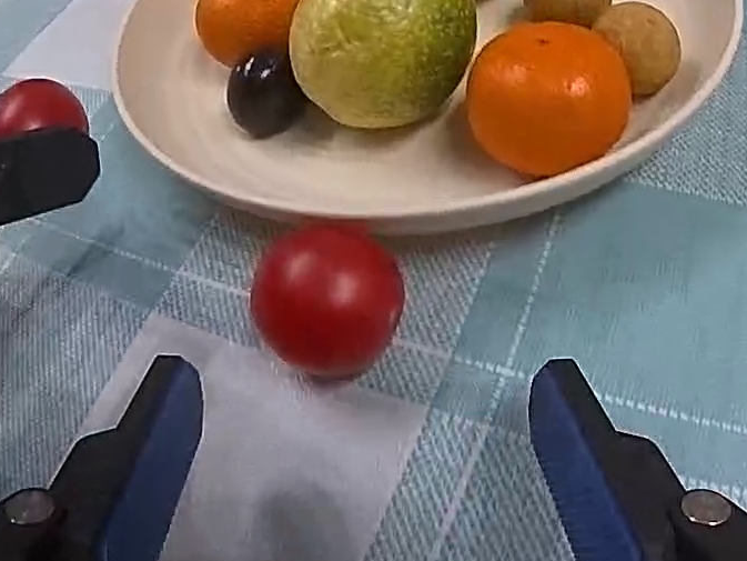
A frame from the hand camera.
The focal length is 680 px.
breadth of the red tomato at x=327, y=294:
3.3cm
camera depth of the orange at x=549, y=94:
16.1cm
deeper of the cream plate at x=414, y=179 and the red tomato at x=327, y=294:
the cream plate
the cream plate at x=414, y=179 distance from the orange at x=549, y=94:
4.9cm
